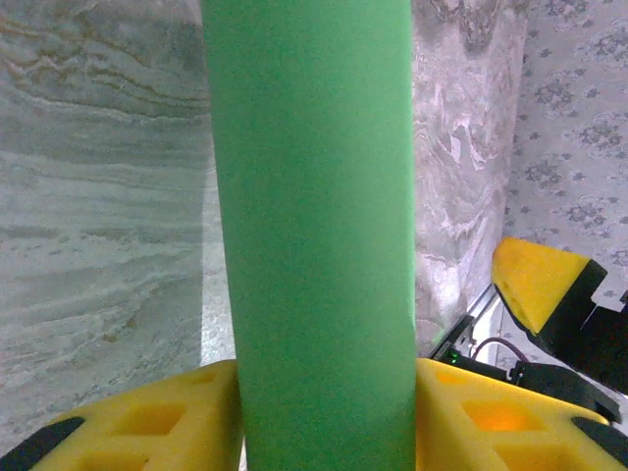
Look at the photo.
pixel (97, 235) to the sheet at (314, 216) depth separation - 6cm
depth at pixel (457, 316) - 46cm
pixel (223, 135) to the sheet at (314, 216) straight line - 2cm
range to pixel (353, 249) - 6cm
